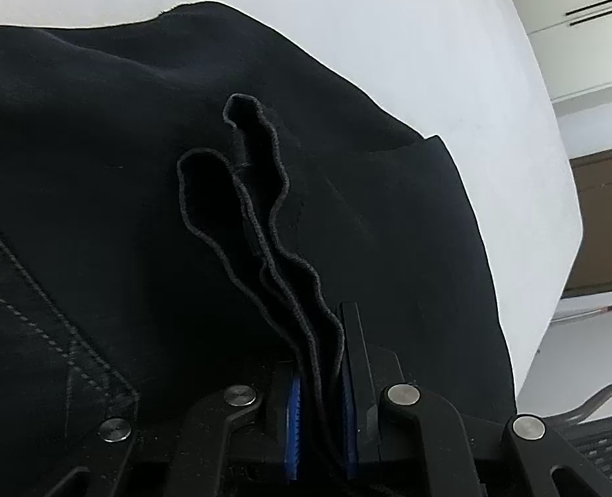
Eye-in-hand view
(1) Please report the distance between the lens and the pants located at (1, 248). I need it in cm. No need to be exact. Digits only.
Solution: 9
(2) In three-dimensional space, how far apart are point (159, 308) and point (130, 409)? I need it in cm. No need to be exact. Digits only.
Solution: 4
